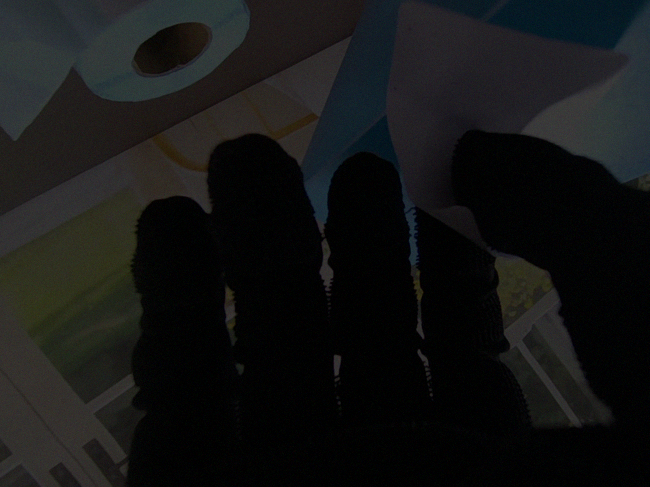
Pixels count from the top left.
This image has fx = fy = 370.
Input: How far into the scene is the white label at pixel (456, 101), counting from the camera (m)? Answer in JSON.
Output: {"result_m": 0.09}
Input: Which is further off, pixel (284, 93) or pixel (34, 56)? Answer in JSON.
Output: {"result": "pixel (284, 93)"}
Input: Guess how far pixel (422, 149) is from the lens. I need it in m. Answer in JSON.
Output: {"result_m": 0.10}
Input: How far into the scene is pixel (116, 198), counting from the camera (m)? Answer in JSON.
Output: {"result_m": 0.42}
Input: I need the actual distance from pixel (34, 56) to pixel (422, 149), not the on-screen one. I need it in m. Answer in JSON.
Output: {"result_m": 0.16}
